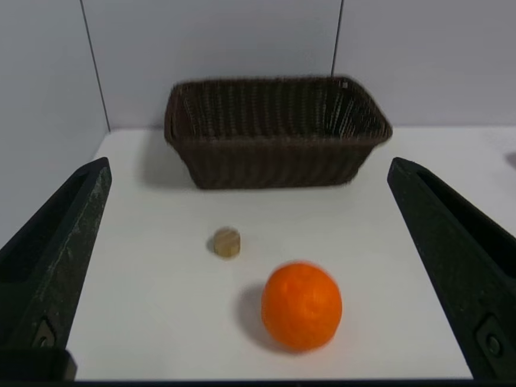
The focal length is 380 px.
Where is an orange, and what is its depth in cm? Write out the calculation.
Position in the image: (301, 306)
Opposite edges: (302, 262), (302, 353)
Apparent span = 353 − 262 = 91 px
True span ≈ 7.9 cm
Depth = focal length × true span / apparent span = 380 × 7.9 / 91 = 33.0 cm
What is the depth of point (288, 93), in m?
0.624
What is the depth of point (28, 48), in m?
0.451
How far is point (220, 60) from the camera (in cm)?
62.1
